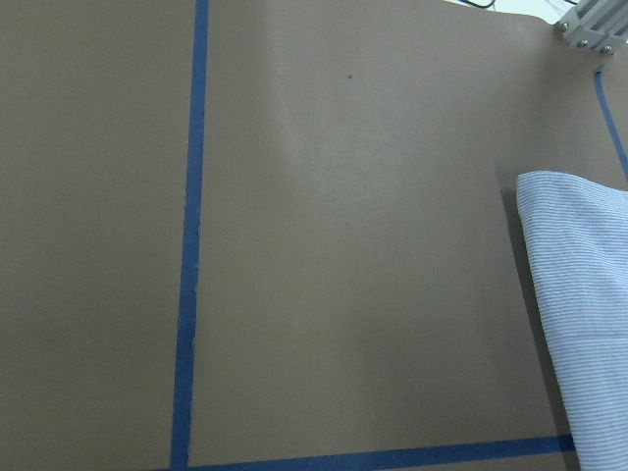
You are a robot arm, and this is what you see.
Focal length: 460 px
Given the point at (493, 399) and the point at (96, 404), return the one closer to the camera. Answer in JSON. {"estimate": "point at (96, 404)"}
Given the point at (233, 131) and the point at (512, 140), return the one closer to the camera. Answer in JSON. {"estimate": "point at (233, 131)"}
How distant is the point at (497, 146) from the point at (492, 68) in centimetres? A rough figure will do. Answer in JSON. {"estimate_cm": 9}
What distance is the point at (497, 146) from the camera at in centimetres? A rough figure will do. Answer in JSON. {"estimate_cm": 39}
